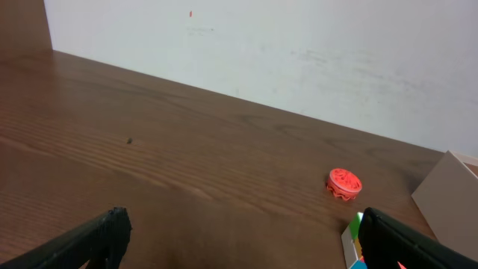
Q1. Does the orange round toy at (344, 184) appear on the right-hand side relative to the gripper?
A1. yes

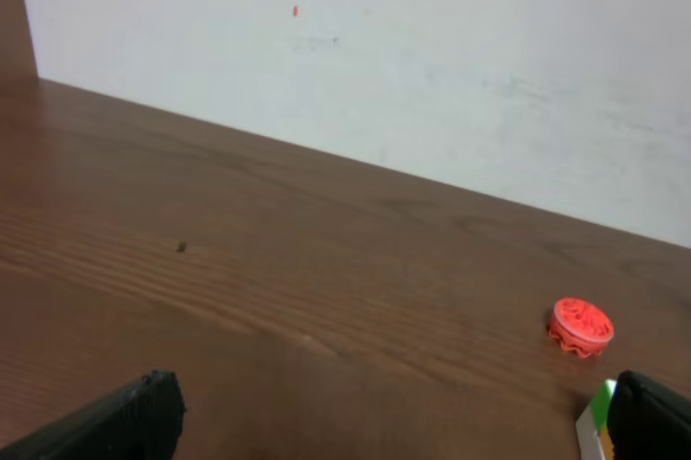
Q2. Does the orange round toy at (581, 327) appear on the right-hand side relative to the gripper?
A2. yes

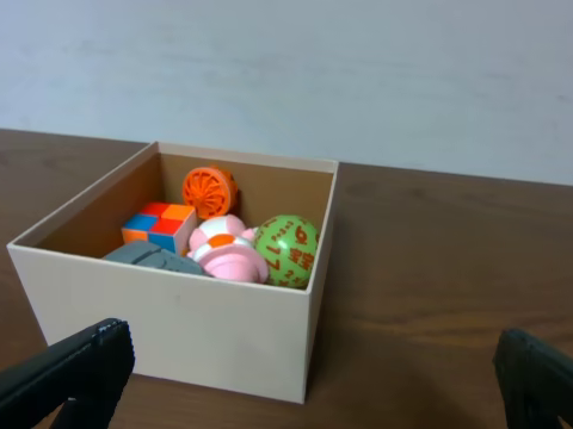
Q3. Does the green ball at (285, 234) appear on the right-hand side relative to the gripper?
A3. no

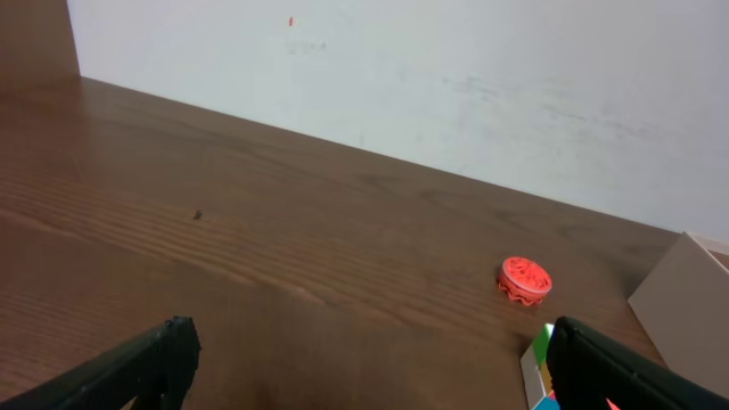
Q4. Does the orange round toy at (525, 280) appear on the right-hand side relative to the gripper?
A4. yes

